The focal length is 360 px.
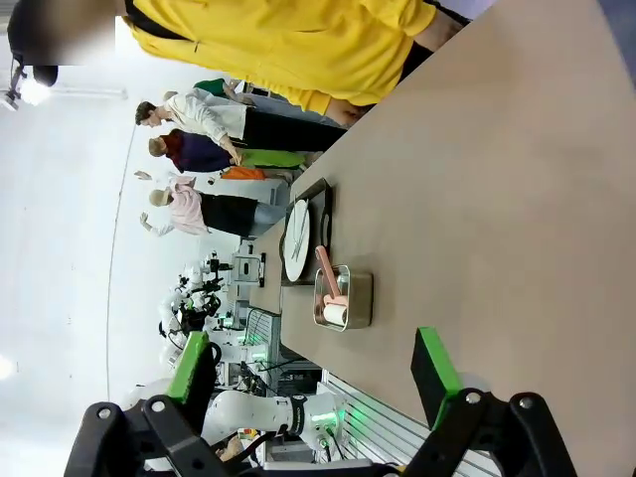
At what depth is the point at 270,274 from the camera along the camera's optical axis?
2.420 m

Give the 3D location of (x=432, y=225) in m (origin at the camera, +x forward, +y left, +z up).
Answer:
(0.525, -0.170, 0.028)

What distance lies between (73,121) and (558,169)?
221.67 inches

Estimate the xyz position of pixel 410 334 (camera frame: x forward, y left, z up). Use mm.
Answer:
(546, -144, -143)

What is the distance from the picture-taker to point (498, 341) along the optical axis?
376 millimetres

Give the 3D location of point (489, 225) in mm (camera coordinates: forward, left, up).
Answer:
(415, -211, 23)

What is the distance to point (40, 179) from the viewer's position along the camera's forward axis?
3877 mm

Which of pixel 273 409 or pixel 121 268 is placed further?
pixel 121 268

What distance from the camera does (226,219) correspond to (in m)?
3.407

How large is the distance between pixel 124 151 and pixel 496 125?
5120 mm

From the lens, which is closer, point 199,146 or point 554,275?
point 554,275

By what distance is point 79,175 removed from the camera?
13.556ft

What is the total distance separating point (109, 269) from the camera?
13.743 ft

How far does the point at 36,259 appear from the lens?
3774 millimetres

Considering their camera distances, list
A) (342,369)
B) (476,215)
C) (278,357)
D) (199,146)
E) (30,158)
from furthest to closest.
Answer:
(30,158) > (199,146) > (278,357) > (342,369) > (476,215)

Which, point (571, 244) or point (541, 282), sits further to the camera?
point (541, 282)

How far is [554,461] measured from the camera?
2.62 inches

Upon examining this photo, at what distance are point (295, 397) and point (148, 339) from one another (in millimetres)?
3932

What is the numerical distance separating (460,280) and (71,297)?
16.210ft

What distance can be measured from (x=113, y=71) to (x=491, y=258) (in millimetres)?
5263

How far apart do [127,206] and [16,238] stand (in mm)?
1749

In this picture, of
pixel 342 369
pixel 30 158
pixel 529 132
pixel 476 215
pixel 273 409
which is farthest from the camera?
pixel 30 158

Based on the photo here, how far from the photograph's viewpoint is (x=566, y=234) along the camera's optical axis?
306 mm
